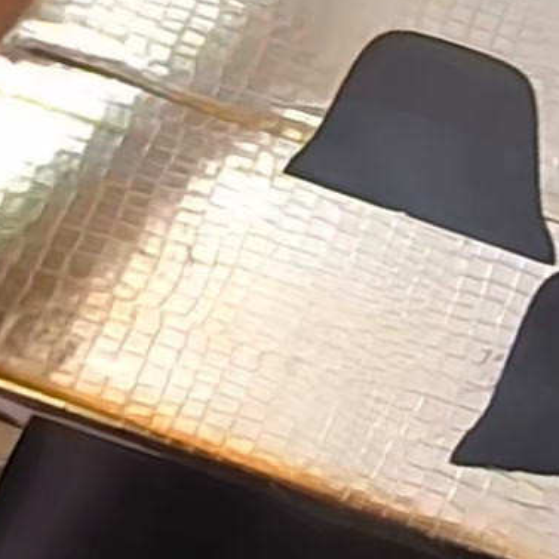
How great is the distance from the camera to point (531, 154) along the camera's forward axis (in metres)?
0.433

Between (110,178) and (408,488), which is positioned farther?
(110,178)

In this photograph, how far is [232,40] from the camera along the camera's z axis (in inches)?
17.82

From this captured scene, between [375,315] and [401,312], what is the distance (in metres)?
0.011

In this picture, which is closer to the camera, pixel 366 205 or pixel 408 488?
pixel 408 488

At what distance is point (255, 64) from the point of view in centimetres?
44.8

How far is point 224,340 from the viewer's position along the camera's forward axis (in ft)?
1.351

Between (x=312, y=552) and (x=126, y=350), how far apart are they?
200 mm

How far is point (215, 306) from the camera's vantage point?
1.364ft

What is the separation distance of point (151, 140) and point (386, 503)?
0.188m

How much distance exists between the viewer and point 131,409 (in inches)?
15.89

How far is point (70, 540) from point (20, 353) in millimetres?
175

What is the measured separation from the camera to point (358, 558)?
0.545m

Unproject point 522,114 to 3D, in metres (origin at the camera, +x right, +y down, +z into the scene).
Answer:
(0.109, -0.074, 0.439)

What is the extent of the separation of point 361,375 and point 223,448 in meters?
0.064

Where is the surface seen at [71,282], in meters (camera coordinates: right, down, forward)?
(-0.088, 0.001, 0.422)

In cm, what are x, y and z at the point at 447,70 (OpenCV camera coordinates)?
(7.6, -9.5, 44.8)

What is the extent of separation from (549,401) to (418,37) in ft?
0.576

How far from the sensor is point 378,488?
0.390 metres

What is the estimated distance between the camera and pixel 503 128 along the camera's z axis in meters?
0.438
